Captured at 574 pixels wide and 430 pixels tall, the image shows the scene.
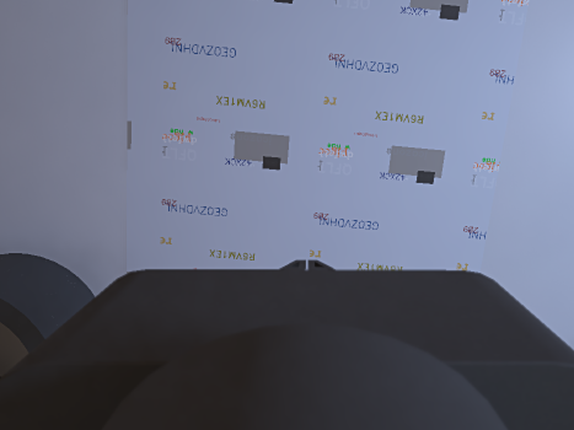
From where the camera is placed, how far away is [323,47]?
215 millimetres

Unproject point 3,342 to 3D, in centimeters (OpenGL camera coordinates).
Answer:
(-17.5, -7.8, -26.4)

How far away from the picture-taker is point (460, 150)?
0.727 ft

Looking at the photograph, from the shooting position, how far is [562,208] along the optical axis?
0.225 m

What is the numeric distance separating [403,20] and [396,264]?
136mm

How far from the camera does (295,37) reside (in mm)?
215

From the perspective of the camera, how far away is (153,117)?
229 millimetres

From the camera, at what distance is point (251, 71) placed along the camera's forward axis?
220mm

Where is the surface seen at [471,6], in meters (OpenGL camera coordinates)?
(0.097, 0.110, -0.206)

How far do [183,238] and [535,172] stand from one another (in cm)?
20.6

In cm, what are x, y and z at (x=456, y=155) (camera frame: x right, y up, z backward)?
(9.6, 3.4, -22.2)

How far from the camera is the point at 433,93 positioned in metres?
0.216

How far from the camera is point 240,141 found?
229 millimetres

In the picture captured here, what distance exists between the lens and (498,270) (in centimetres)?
23.5
